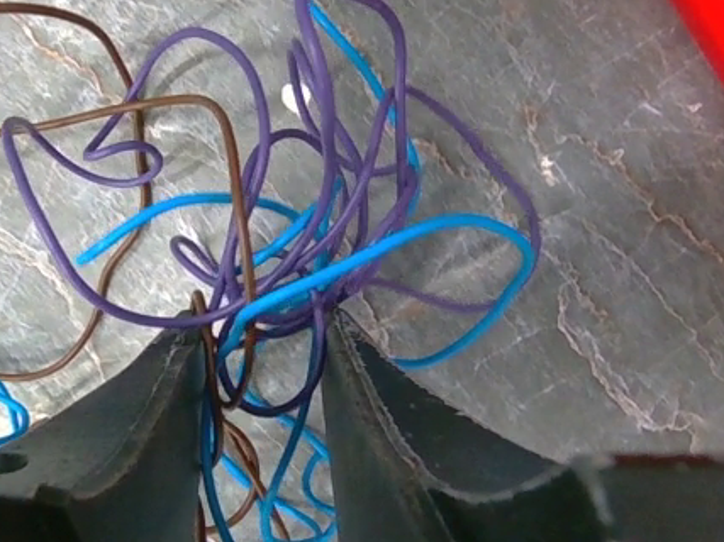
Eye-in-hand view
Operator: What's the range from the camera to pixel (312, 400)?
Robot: 0.177 m
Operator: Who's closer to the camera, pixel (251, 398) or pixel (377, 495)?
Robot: pixel (377, 495)
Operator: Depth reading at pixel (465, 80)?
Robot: 0.155 m
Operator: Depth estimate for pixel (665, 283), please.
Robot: 0.163 m
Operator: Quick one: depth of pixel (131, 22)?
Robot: 0.158 m
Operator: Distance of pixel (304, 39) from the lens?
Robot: 0.145 m
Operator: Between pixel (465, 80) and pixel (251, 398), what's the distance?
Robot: 0.090 m
